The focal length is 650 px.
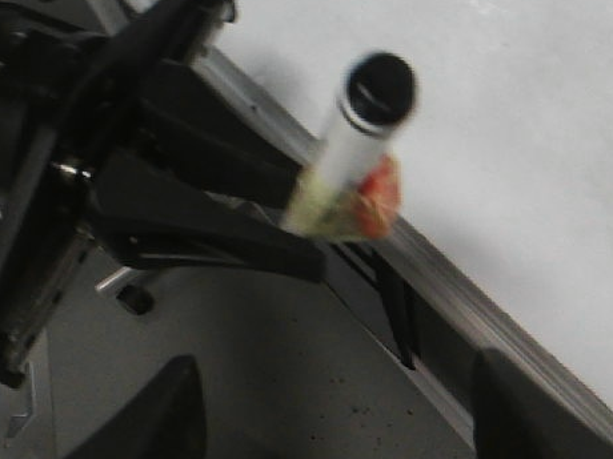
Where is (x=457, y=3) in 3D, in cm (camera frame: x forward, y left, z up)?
(25.0, -5.8, 8.7)

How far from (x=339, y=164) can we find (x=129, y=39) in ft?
0.323

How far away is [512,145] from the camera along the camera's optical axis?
0.240 metres

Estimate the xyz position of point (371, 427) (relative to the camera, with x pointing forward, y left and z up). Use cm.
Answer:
(108.0, -10.7, -32.8)

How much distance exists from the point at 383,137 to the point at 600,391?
0.139 meters

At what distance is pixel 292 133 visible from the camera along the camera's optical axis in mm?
327

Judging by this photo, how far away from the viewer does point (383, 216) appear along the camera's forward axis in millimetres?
181

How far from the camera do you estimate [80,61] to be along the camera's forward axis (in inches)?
7.94

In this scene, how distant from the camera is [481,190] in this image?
0.251m

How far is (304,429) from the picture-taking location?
3.713 feet

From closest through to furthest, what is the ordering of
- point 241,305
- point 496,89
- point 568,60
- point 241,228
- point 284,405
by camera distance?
point 241,228
point 568,60
point 496,89
point 284,405
point 241,305

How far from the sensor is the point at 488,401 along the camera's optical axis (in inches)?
3.92

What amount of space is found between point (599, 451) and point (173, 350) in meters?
1.263

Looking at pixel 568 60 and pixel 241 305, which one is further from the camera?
pixel 241 305

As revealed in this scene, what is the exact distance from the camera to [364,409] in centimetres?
109.4

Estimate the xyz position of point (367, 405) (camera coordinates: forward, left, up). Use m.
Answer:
(1.093, -0.102, -0.294)

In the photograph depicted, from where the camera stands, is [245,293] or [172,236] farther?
[245,293]

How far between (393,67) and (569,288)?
130 mm

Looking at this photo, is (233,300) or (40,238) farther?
(233,300)

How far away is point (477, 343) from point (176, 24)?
0.165 m

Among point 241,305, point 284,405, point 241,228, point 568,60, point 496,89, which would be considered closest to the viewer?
point 241,228

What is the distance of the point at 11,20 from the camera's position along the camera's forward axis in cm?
20.8
